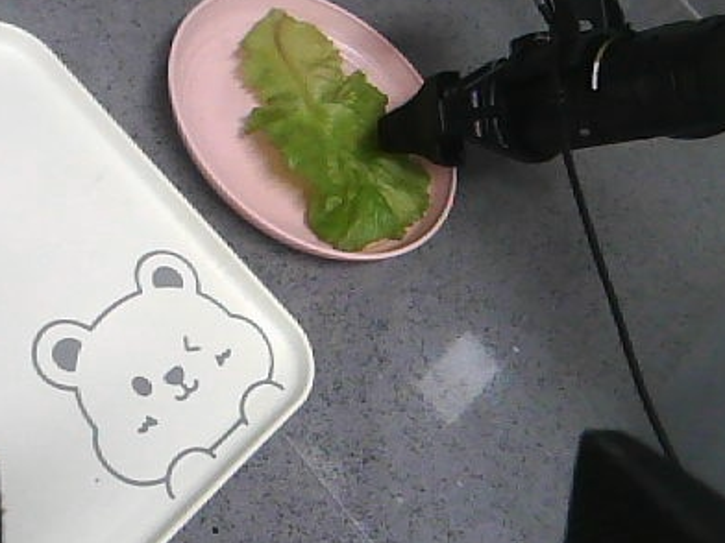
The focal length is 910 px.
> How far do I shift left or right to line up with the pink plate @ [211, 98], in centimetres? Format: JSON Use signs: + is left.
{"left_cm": 3.4}
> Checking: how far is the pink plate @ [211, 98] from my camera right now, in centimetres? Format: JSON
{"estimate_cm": 54.3}
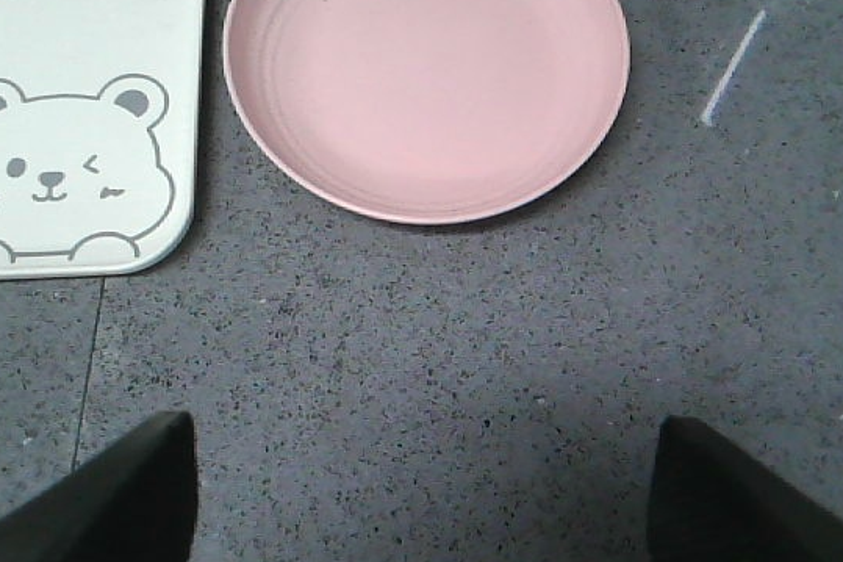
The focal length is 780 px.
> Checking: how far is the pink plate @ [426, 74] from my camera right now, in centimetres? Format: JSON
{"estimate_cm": 39.8}
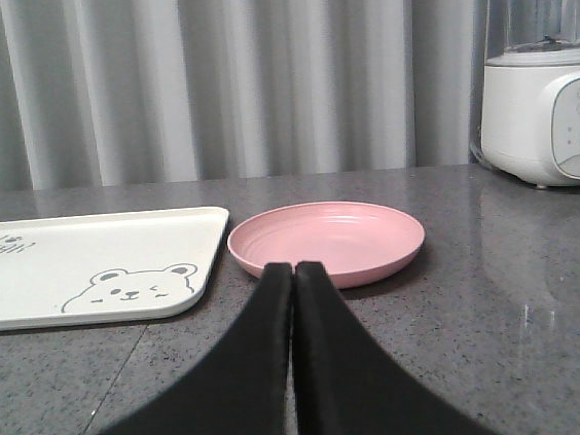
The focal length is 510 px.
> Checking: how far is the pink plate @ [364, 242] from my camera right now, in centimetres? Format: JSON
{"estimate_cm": 53.5}
